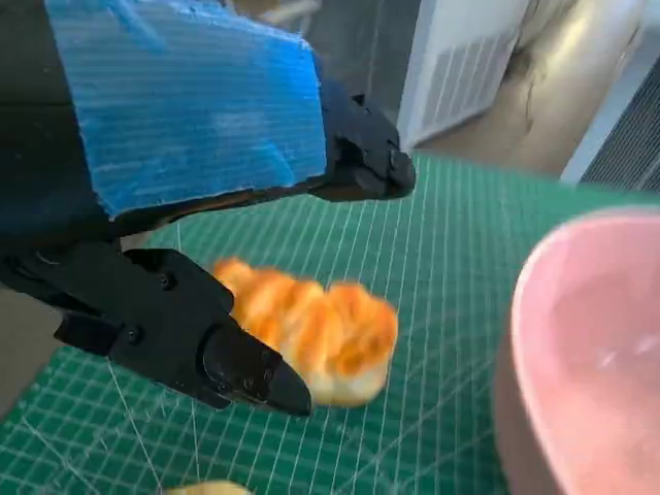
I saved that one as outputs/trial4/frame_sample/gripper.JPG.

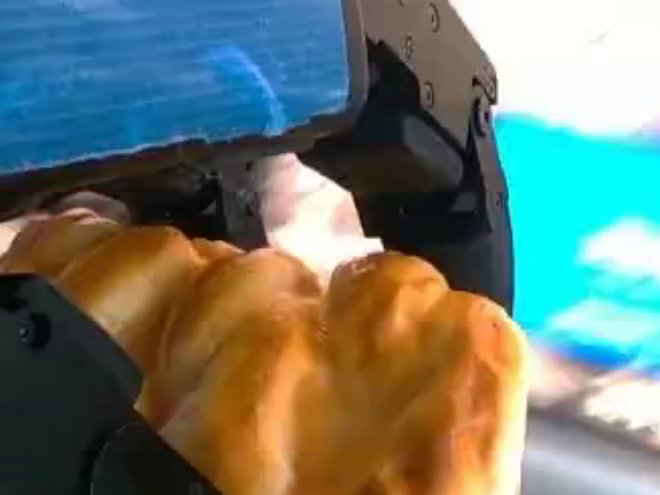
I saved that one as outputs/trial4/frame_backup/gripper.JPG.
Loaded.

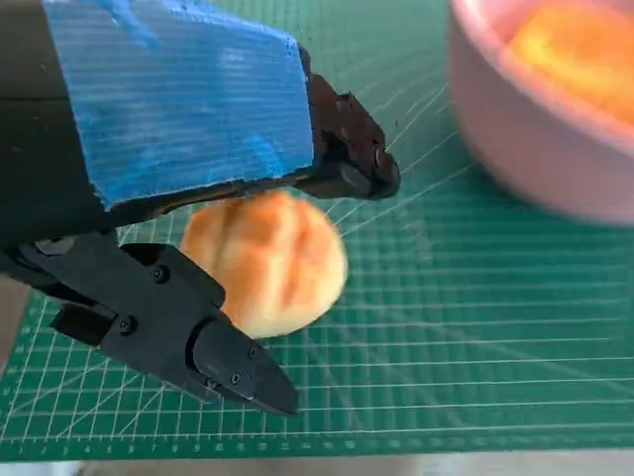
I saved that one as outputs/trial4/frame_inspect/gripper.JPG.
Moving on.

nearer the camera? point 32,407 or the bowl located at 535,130 bowl located at 535,130
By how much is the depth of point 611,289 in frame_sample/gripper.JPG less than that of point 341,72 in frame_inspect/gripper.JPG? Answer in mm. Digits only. 73
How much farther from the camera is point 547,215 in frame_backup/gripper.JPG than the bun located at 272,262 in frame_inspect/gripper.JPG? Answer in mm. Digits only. 1096
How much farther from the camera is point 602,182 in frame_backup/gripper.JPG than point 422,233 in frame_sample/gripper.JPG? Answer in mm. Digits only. 935
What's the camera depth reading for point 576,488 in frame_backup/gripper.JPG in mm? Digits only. 1009
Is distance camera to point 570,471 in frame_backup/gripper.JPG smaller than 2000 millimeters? yep
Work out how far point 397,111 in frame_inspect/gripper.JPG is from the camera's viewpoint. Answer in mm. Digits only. 266
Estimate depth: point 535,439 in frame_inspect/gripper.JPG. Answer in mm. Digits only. 170
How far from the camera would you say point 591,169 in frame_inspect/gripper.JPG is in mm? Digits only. 149
